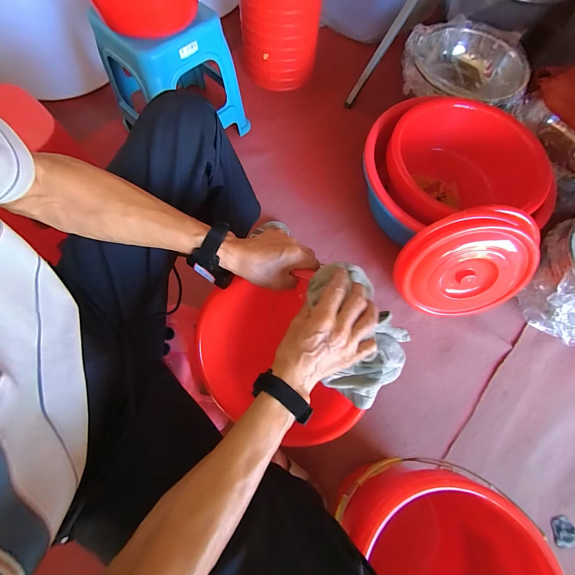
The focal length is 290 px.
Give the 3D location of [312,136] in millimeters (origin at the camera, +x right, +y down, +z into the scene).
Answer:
(92, -555, 1071)

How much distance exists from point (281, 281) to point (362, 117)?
3.120ft

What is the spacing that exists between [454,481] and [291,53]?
127.3cm

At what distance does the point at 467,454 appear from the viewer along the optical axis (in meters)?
0.699

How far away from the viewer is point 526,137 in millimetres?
833

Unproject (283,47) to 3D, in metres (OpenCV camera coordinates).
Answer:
(-0.013, -0.825, 1.004)

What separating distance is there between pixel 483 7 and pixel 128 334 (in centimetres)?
159.8

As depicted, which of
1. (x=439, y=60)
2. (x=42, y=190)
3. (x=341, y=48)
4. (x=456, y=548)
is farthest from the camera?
(x=341, y=48)

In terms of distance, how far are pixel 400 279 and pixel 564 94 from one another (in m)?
0.847

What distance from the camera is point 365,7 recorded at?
3.929 feet

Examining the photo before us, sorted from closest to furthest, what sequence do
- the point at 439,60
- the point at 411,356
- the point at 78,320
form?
the point at 78,320 → the point at 411,356 → the point at 439,60

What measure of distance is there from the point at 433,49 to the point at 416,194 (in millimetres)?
710

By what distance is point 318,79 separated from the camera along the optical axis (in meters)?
1.133

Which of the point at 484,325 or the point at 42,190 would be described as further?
the point at 484,325

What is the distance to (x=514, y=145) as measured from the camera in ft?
2.809

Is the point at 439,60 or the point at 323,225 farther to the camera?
the point at 439,60

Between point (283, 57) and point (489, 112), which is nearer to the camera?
point (489, 112)

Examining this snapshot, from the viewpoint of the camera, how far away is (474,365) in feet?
2.610

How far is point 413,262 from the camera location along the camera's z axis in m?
0.739

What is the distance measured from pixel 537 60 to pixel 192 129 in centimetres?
149.0

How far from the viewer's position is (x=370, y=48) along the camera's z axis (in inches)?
47.33

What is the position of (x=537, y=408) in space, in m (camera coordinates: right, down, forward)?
(0.644, 0.311, 0.752)

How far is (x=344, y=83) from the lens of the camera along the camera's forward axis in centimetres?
112.6
